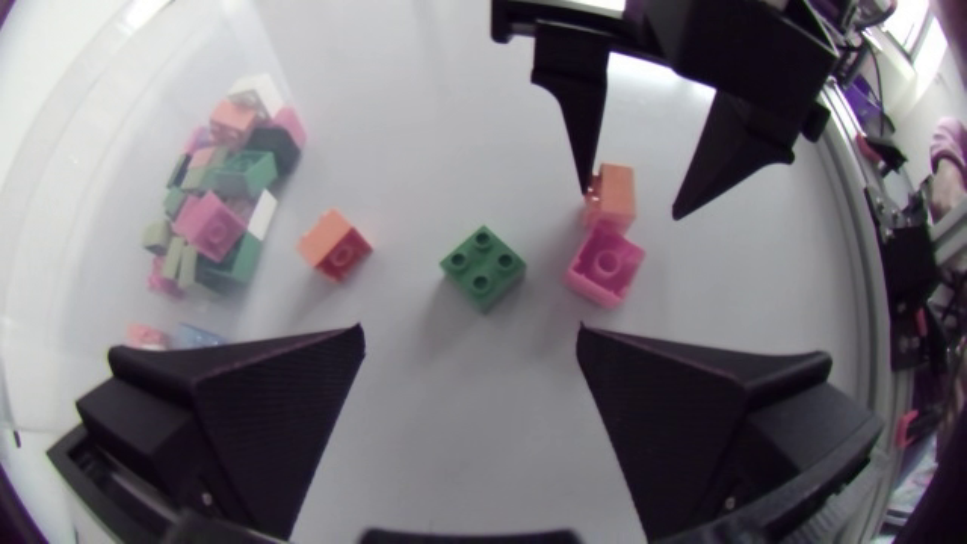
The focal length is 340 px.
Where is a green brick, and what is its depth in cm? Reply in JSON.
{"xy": [485, 266], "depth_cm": 16.6}
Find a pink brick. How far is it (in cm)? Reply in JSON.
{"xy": [602, 271], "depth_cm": 15.8}
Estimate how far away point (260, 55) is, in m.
0.331
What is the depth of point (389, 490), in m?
0.142
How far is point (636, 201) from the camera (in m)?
0.194
